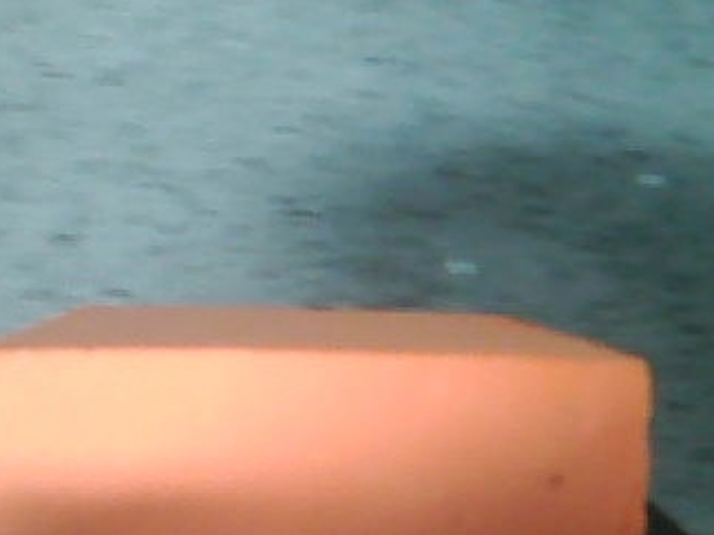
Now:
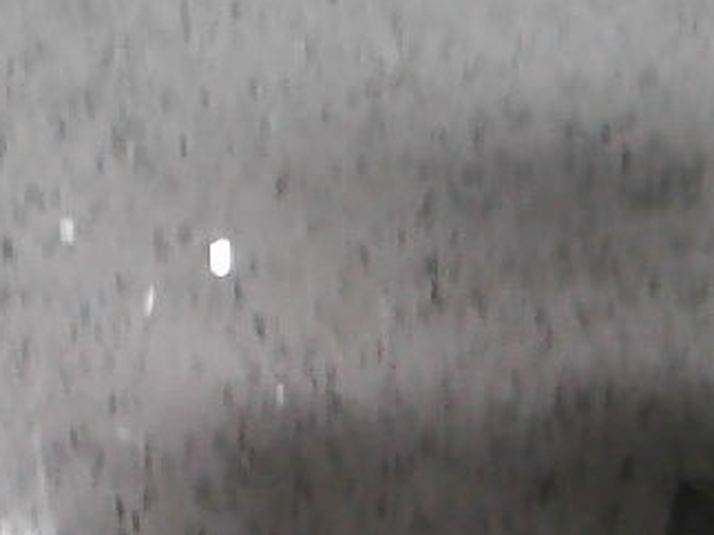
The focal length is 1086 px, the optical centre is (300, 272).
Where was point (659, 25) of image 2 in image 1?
out of view
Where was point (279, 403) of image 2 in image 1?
out of view
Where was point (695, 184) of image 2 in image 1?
out of view
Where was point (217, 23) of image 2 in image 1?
out of view
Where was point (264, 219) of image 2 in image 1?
out of view
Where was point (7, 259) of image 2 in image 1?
out of view
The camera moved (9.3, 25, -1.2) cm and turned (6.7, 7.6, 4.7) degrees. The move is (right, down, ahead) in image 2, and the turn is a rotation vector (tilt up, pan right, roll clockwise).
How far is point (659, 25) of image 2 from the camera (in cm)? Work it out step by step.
In image 1: out of view, so can't triangulate
Estimated depth ≈ 21.0 cm
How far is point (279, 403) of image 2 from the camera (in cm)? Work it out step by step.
In image 1: out of view, so can't triangulate
Estimated depth ≈ 19.7 cm
